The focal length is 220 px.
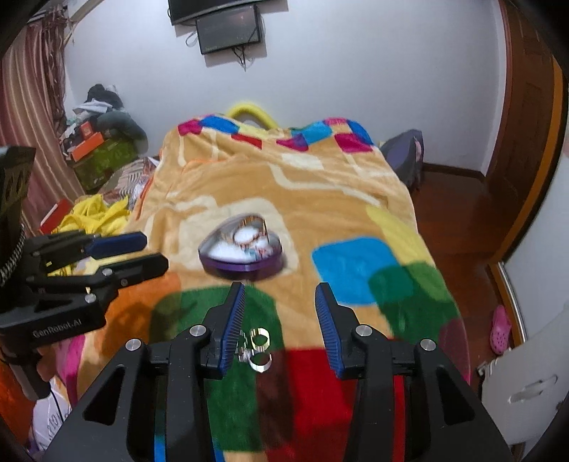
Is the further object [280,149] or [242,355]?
[280,149]

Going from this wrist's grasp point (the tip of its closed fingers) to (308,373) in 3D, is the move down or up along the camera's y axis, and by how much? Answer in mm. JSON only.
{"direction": "down", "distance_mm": 83}

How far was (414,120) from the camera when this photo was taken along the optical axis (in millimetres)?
1185

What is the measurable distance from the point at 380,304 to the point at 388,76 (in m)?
1.495

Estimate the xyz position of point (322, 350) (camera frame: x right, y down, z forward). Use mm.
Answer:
(40, 102, 173)

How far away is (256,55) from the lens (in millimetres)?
1036

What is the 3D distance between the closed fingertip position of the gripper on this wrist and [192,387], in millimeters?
85

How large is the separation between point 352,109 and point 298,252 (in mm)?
1374

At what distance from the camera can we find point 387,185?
0.502 metres

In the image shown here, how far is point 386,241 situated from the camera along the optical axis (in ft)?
0.890

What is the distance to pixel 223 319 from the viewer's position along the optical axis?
0.282 feet

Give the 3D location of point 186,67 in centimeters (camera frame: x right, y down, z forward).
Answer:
(-62.3, -115.8, 108.9)

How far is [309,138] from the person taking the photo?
71.1 centimetres

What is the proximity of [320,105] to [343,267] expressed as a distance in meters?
1.359

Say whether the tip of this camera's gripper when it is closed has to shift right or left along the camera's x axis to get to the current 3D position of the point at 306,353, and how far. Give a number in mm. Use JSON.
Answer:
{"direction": "right", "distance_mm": 25}

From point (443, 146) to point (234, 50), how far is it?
1.677 m

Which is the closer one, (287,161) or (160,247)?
(160,247)

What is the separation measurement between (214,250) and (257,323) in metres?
0.104

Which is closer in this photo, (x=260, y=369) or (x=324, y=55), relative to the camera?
(x=260, y=369)

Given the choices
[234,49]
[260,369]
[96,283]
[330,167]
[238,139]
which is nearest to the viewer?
[96,283]

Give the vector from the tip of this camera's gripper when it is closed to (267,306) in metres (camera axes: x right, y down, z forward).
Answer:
(-0.010, 0.035, 0.084)

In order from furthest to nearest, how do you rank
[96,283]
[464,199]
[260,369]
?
1. [464,199]
2. [260,369]
3. [96,283]

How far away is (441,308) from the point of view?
193 mm

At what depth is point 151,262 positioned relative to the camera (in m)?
0.135

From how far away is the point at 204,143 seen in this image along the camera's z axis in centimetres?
61.7

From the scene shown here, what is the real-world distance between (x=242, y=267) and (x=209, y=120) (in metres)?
0.680

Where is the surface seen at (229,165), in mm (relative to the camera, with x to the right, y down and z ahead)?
(-98, -142, 425)
